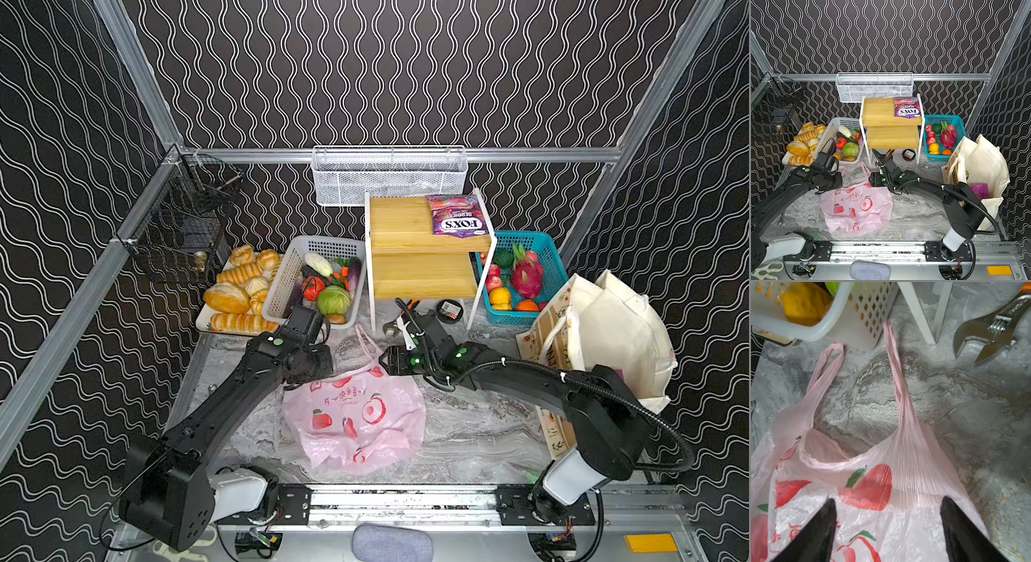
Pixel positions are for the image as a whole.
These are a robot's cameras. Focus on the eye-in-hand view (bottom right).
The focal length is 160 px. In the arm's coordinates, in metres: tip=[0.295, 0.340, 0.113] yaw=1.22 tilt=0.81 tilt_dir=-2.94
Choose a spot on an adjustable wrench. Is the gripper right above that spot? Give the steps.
Adjustable wrench: pixel (991, 328)
Where the gripper would land: (914, 489)
Gap right in the picture ≈ 0.077 m
Gap up in the picture ≈ 0.150 m
Picture right, in the arm's axes = (cos(yaw), sin(yaw)) = (cos(1.22), sin(1.22)) = (0.344, 0.939)
Picture up, in the arm's axes = (-sin(yaw), cos(yaw)) = (-0.939, 0.344)
Move = gap right × picture right + gap up × picture up = 0.077 × (0.344, 0.939) + 0.150 × (-0.939, 0.344) = (-0.114, 0.124) m
Goal = tip + move = (0.295, 0.340) + (-0.114, 0.124) = (0.181, 0.464) m
Distance to move = √((-0.114)² + 0.124²) = 0.168 m
Lined up (within 0.02 m)? 0.168 ≥ 0.02, so no
